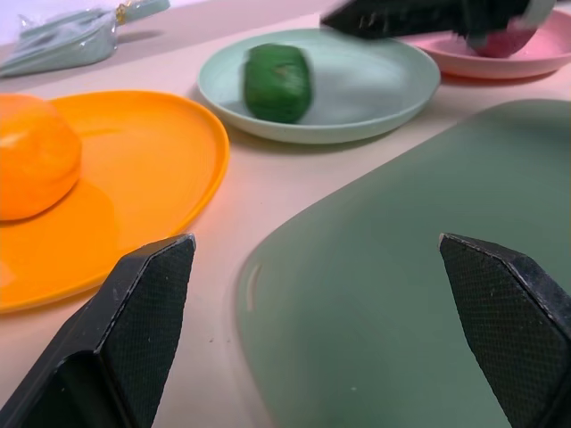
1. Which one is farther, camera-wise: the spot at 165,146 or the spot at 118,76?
The spot at 118,76.
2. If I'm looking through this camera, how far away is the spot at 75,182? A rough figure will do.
22 centimetres.
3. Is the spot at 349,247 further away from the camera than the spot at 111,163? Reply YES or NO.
NO.
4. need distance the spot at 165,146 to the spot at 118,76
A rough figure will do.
17 centimetres.
